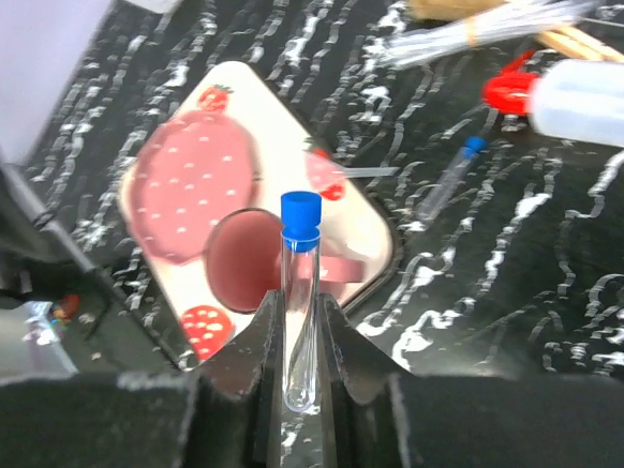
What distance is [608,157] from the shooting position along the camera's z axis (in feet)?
1.129

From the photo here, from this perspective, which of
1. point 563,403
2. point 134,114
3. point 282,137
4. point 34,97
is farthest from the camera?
point 34,97

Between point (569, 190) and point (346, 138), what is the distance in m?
0.216

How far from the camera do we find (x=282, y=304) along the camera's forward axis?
0.419ft

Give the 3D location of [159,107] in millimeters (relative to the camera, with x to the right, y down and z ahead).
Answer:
(-219, -181, 600)

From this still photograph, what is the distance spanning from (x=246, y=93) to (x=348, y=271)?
30.9 cm

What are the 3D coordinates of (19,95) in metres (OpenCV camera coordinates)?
(-0.499, -0.236, 0.708)

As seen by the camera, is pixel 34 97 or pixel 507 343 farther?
pixel 34 97

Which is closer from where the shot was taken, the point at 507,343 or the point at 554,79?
the point at 554,79

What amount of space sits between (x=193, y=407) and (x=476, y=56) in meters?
0.448

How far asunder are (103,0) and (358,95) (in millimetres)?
534

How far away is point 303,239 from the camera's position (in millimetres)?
128

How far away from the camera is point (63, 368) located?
0.588 metres

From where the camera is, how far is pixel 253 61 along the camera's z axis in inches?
21.05

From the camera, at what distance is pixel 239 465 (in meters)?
0.060

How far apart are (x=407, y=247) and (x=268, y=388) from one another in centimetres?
34.0

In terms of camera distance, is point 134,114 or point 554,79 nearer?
point 554,79

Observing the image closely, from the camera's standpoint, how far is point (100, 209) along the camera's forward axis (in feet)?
2.029

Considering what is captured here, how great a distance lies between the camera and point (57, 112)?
28.15 inches

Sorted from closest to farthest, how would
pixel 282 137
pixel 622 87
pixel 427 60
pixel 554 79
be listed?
1. pixel 622 87
2. pixel 554 79
3. pixel 427 60
4. pixel 282 137

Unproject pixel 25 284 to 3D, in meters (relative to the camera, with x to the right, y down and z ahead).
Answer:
(-0.361, 0.064, 0.518)

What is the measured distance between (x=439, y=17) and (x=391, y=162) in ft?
0.496

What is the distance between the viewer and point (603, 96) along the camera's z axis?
1.017 ft
